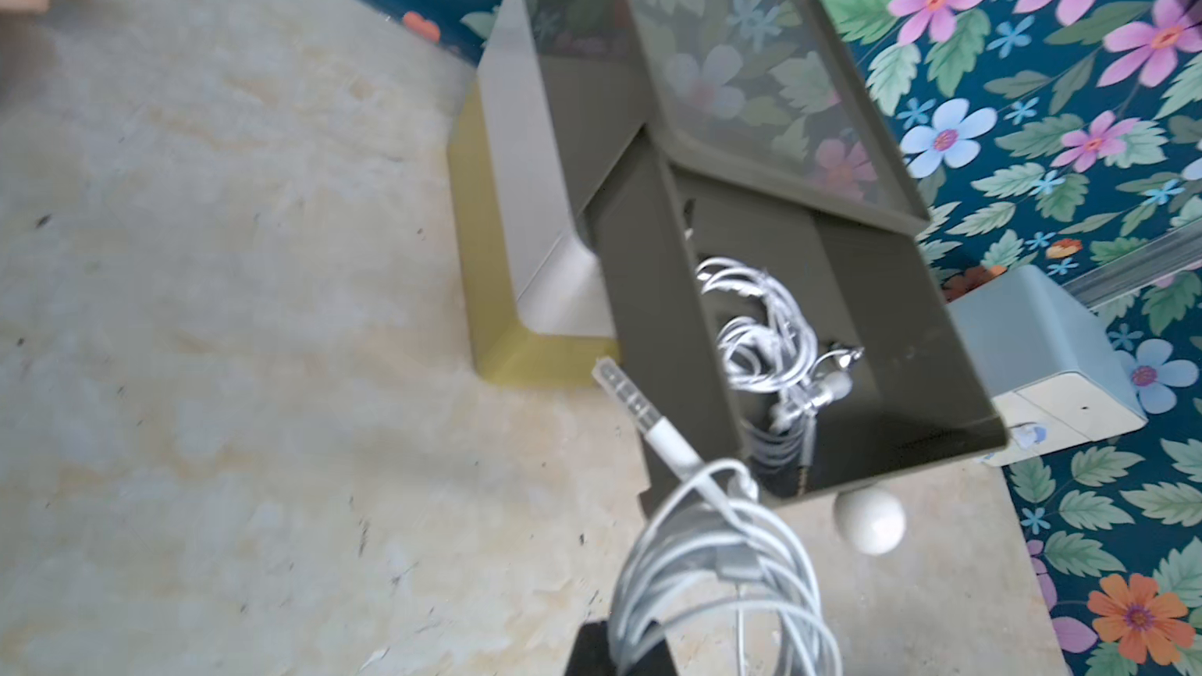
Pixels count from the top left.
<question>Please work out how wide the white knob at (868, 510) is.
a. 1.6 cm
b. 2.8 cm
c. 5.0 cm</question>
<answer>b</answer>
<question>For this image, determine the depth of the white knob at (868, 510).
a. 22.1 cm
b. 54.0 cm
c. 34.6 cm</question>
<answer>a</answer>
